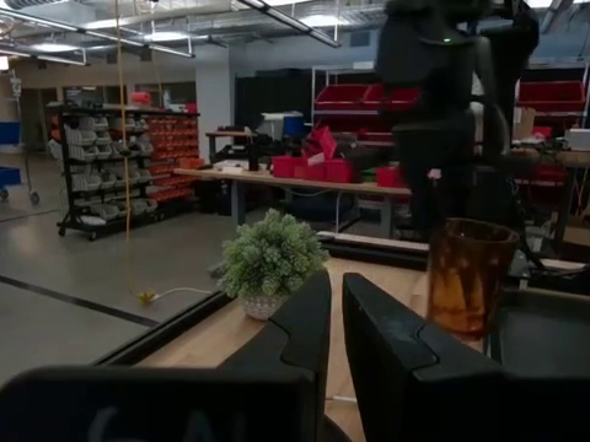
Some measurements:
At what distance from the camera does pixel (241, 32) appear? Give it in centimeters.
roughly 536.1 centimeters

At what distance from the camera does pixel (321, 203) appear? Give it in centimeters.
roughly 338.3 centimeters

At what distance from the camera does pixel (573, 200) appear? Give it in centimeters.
roughly 228.3 centimeters

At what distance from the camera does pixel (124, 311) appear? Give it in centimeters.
roughly 257.5 centimeters

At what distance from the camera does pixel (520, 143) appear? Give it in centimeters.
roughly 200.5 centimeters

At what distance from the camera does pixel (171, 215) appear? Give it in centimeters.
roughly 505.4 centimeters

